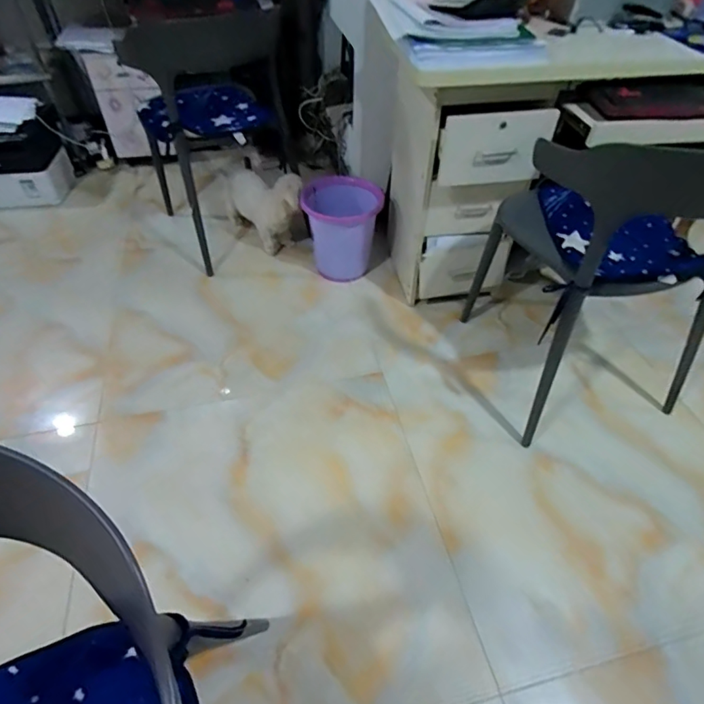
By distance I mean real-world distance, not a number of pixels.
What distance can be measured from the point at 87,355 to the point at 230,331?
45.0 cm

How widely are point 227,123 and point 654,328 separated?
5.223ft

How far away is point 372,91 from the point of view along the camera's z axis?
1664 millimetres

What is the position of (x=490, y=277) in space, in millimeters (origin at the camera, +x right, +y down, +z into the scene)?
(459, -249, 1541)

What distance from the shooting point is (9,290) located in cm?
163.7

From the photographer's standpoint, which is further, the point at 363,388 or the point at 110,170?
the point at 110,170

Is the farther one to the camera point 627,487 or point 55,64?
point 55,64

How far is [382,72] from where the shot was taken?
154.1 cm

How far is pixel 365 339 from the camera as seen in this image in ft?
4.901

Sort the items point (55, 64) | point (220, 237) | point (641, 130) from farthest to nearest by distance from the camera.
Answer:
1. point (55, 64)
2. point (220, 237)
3. point (641, 130)

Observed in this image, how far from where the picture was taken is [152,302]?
1626 mm

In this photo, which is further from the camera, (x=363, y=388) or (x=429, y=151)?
(x=363, y=388)

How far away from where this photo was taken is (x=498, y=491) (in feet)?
3.879

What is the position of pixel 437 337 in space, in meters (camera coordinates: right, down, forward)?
(0.282, -0.048, 1.524)

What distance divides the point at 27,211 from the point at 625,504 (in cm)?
257.0

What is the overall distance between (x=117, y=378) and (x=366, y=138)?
127.1 cm

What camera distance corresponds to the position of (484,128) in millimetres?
1111

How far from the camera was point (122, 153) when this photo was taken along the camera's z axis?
2311 mm

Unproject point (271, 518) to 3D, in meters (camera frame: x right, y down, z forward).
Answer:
(-0.191, 0.395, 1.100)

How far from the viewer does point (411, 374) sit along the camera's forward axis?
1.410m

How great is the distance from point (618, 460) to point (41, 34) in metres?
2.801

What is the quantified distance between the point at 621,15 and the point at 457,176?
2.013ft

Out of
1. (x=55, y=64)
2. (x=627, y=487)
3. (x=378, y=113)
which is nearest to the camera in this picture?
(x=627, y=487)
